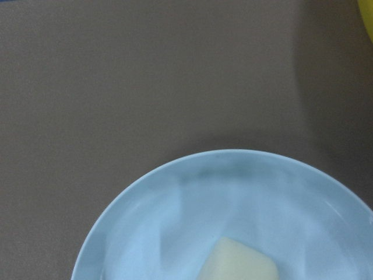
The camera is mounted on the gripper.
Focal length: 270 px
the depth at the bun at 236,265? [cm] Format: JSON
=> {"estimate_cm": 14.8}
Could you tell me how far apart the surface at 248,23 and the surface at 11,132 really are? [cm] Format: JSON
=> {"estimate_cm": 17.1}
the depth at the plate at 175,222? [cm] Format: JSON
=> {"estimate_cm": 16.2}
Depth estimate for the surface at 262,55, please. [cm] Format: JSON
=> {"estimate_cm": 16.7}
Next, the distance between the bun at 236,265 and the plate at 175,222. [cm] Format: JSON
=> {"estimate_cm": 4.2}
